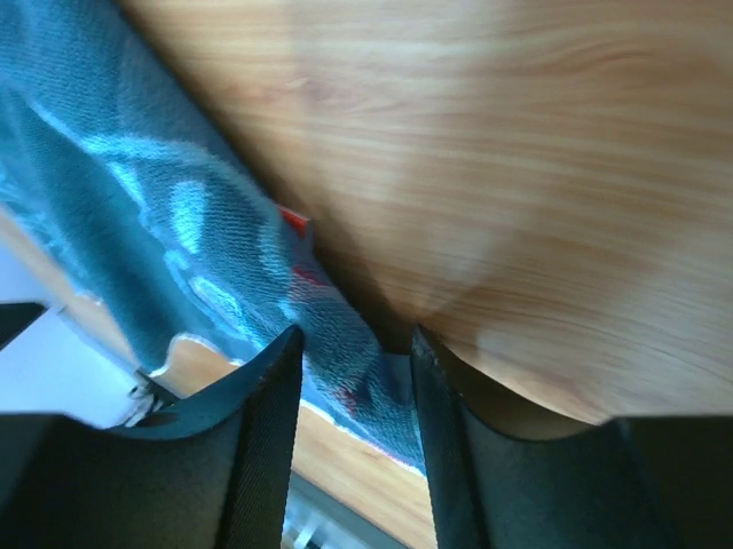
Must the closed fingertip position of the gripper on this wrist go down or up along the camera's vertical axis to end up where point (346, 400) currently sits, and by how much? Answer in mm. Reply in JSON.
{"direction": "down", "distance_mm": 22}

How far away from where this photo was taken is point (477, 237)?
105mm

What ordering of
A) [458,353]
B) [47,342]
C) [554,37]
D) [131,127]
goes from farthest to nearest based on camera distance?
1. [47,342]
2. [458,353]
3. [131,127]
4. [554,37]

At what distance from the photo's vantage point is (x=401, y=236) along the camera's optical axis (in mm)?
121

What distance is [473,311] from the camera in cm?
12.5

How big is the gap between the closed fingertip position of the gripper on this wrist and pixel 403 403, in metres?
0.028

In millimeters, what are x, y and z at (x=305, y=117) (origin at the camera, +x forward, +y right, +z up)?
(111, -14, 39)

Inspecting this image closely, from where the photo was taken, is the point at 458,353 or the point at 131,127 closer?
the point at 131,127

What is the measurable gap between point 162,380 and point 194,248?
0.536m

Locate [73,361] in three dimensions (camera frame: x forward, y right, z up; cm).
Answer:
(78.9, -51.7, -16.1)

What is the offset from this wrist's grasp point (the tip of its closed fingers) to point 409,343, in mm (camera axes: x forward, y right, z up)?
(7, 18, -5)

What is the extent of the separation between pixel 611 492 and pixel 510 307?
3.27 inches

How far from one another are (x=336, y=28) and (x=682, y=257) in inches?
3.13

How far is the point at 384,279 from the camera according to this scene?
5.49 inches

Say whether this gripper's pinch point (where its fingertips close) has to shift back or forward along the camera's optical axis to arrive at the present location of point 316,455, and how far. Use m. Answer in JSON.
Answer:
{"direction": "forward", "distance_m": 0.226}

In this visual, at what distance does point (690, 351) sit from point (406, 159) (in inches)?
2.90

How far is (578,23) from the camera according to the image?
0.215ft

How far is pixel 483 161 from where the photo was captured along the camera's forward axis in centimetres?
9.0

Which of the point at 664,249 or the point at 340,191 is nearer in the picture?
the point at 664,249

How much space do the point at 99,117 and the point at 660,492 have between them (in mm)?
143

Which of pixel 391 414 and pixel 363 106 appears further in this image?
pixel 391 414

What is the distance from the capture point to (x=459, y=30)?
76 mm

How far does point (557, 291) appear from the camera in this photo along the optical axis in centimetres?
10.2

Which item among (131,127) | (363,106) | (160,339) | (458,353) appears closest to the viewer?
(363,106)

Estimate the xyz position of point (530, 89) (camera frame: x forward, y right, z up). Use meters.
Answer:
(0.076, 0.029, 0.031)

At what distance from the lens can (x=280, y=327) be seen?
5.77 inches

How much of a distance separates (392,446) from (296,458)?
0.312 m
